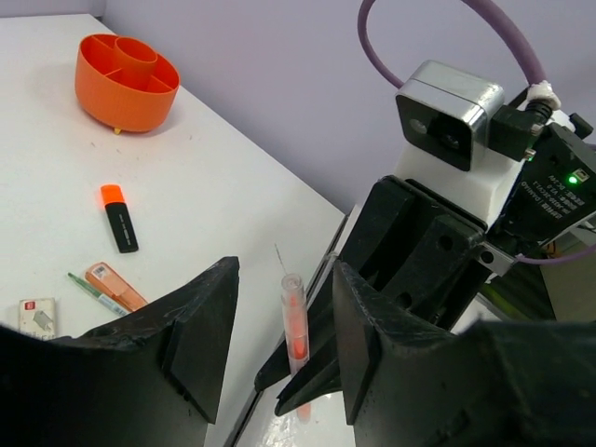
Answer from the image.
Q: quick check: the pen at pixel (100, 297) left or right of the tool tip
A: left
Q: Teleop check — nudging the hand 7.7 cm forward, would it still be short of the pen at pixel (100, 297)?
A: Yes
